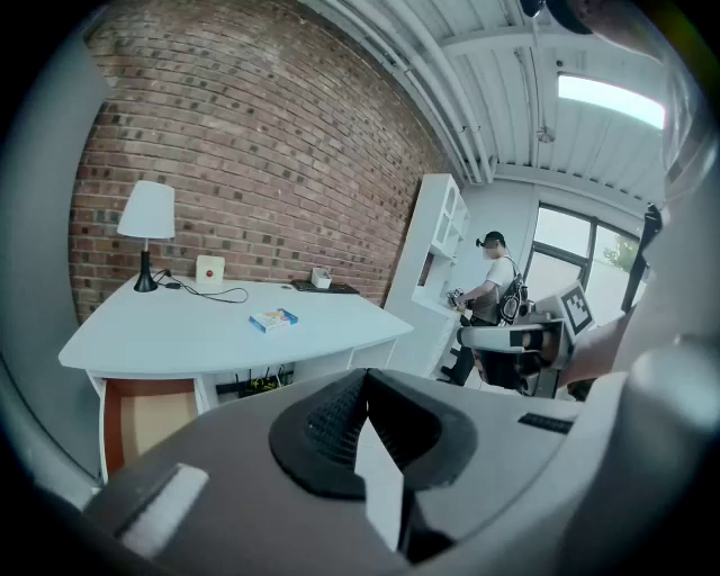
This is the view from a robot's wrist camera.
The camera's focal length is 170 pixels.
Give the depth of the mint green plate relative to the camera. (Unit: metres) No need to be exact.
This image doesn't seem to have a mint green plate in it.
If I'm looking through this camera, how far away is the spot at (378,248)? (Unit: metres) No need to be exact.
1.4 m.
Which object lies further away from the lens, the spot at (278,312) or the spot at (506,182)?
The spot at (506,182).
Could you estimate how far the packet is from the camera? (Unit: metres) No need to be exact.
0.5 m.
